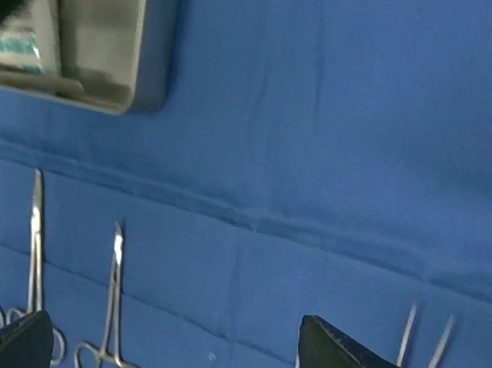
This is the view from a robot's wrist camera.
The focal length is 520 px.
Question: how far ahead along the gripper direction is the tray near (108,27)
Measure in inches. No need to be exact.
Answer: 8 in ahead.

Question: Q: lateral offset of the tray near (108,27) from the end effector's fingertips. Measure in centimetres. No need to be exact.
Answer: 4 cm to the left, roughly.

